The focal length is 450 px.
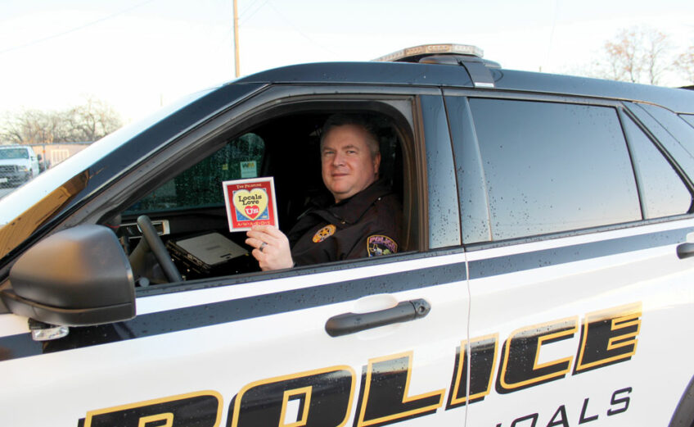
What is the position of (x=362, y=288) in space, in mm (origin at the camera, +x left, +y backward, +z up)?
(-44, -1237, -205)

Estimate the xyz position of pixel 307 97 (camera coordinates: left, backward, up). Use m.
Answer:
(0.12, -1.33, 0.34)

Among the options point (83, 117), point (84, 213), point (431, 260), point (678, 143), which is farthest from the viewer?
point (83, 117)

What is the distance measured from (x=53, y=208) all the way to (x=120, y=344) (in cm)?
37

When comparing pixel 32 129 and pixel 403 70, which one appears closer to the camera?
pixel 403 70

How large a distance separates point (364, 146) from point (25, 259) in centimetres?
138

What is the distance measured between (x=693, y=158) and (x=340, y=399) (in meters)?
1.68

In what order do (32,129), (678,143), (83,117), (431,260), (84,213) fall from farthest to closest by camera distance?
(83,117) > (32,129) > (678,143) > (431,260) > (84,213)

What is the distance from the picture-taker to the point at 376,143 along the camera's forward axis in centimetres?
203

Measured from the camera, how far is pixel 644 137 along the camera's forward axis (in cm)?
171

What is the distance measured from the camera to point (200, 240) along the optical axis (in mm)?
2176

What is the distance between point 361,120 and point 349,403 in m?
1.19

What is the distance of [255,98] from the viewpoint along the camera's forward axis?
4.11 feet

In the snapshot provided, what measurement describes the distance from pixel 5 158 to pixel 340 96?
55.2 ft

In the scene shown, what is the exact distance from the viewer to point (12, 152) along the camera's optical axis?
15.2 meters

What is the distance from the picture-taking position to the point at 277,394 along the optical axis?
1098 mm

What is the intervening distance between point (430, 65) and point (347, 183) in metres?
0.68

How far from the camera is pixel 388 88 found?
4.58 feet

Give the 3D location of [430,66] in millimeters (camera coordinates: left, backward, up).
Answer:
(-279, -1494, 486)

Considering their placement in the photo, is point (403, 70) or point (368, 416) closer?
point (368, 416)

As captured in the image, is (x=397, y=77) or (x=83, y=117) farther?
(x=83, y=117)

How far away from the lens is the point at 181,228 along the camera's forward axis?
2.63 metres

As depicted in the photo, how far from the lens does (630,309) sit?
1.46 metres
